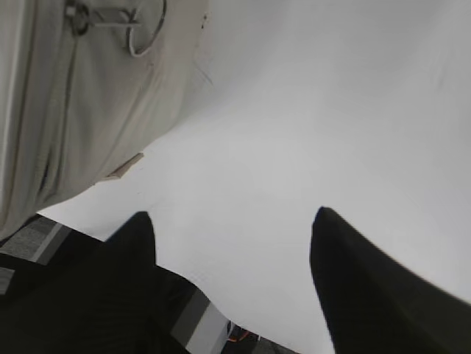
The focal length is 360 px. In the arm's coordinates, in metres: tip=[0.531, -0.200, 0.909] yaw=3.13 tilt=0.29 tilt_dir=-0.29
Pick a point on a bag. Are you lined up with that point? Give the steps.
Bag: pixel (93, 70)
Spot straight below the gripper: (283, 138)
Gap right in the image ≈ -0.058 m
Gap up in the image ≈ 0.051 m
Image right, in the arm's axes = (cos(yaw), sin(yaw)) = (cos(3.13), sin(3.13)) = (-1.000, 0.012)
Image up, in the arm's axes = (-sin(yaw), cos(yaw)) = (-0.012, -1.000)
Move = gap right × image right + gap up × image up = -0.058 × (-1.000, 0.012) + 0.051 × (-0.012, -1.000) = (0.057, -0.052) m
Target = tip + move = (0.531, -0.200) + (0.057, -0.052) = (0.588, -0.252) m
Distance to move = √(0.057² + (-0.052)²) = 0.077 m
Lined up (within 0.02 m)? 0.077 ≥ 0.02, so no
